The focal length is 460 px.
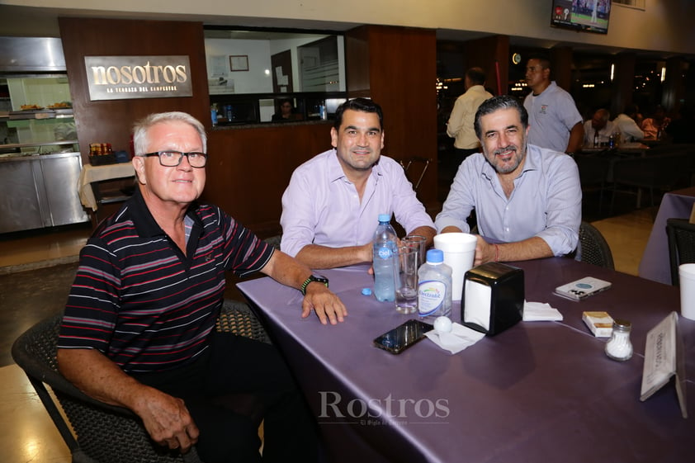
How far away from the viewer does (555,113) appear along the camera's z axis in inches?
181

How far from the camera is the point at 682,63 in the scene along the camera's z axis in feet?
36.4

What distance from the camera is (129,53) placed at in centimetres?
482

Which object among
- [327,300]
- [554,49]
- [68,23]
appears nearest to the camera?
[327,300]

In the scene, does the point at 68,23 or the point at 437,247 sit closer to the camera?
the point at 437,247

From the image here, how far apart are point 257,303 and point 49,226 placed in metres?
5.74

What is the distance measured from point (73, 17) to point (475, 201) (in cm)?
444

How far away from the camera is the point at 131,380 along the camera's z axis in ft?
4.04

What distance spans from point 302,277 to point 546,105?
399 centimetres

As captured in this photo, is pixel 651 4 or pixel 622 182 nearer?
pixel 622 182

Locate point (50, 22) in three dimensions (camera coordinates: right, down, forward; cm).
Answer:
(-313, -220, 483)

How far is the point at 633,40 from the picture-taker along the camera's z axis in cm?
908

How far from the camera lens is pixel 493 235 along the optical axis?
2.32m

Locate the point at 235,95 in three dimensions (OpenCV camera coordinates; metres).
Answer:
(-1.37, -1.67, 5.61)

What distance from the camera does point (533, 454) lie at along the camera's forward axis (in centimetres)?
77

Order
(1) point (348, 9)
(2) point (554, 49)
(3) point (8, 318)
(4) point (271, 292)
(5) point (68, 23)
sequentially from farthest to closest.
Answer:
(2) point (554, 49)
(1) point (348, 9)
(5) point (68, 23)
(3) point (8, 318)
(4) point (271, 292)

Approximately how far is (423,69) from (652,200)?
11.4 feet

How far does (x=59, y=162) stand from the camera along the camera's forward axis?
587 cm

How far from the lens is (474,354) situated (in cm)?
110

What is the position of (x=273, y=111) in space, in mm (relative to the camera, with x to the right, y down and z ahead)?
(-1093, -1771, 6773)

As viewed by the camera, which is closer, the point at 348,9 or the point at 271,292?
the point at 271,292

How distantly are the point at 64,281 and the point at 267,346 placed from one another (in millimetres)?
3373

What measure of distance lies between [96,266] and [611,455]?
4.26 ft
